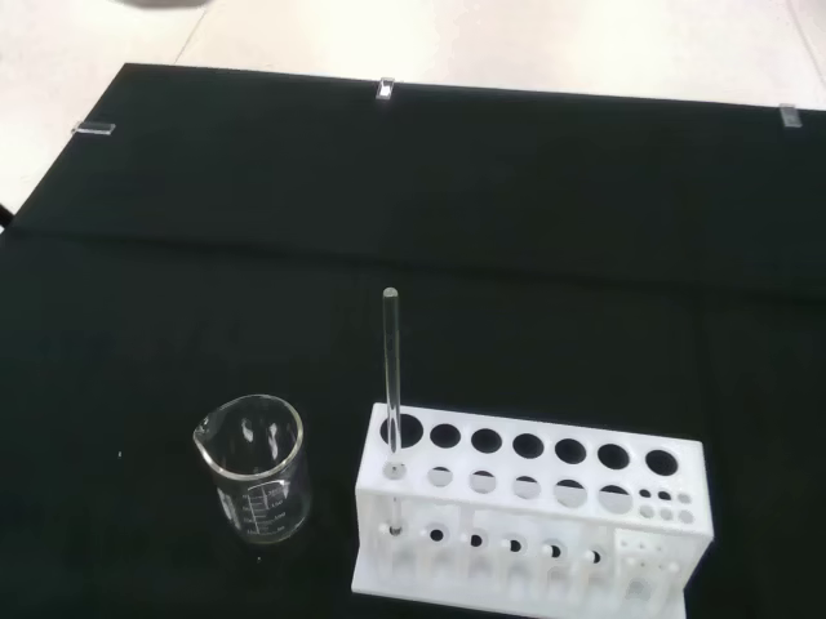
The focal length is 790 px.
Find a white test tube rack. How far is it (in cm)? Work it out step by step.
Location: (534, 534)
Edge pixels: (356, 498), (711, 540)
Size in the image = √((711 - 356)² + (540 - 498)²) = 357 px
Real size ≈ 22.6 cm
Distance from the camera = focal length × real size / size in the image = 790 × 22.6 / 357 = 50.0 cm
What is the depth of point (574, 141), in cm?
93.3
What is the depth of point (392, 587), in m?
0.553
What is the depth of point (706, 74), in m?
2.412
